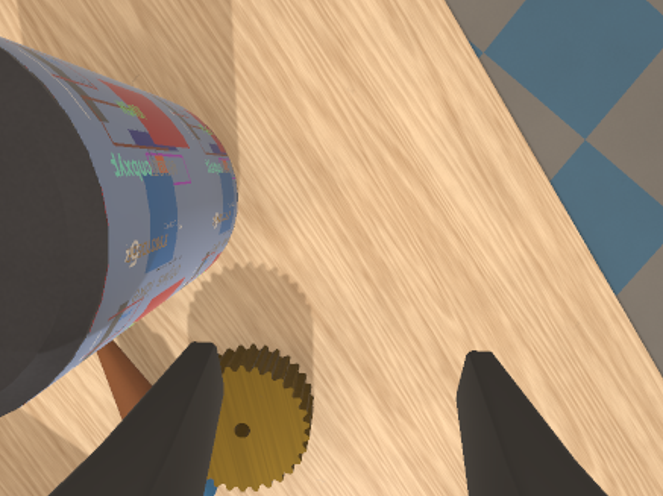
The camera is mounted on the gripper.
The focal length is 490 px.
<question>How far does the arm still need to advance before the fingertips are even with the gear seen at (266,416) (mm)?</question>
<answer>38mm along the approach axis.</answer>
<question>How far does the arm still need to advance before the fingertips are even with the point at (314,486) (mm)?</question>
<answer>38mm along the approach axis.</answer>
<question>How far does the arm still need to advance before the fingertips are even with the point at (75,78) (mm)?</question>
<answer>29mm along the approach axis.</answer>
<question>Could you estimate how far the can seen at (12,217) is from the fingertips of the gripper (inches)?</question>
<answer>2.5in from the fingertips.</answer>
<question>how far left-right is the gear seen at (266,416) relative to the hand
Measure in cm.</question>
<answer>2.8cm to the left to line up with the gear seen at (266,416).</answer>
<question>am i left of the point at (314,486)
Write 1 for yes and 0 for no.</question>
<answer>0</answer>
